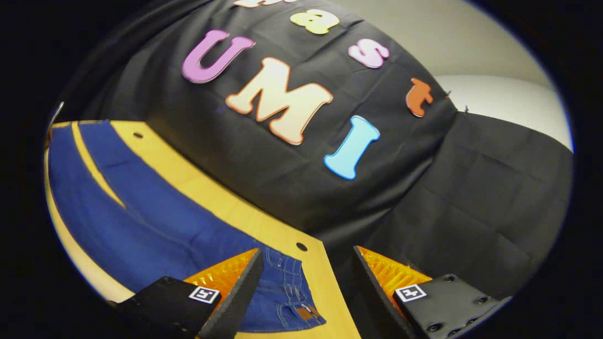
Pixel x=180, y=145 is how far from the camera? approximately 0.611 m
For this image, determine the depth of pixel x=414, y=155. approximately 0.810 m
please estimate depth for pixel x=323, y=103 approximately 0.649 m
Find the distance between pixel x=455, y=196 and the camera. approximately 0.654 m
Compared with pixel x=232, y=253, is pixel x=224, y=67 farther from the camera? yes
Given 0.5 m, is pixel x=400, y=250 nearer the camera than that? no
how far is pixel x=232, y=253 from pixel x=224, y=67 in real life approximately 0.726 m
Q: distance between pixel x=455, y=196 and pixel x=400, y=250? approximately 0.447 m
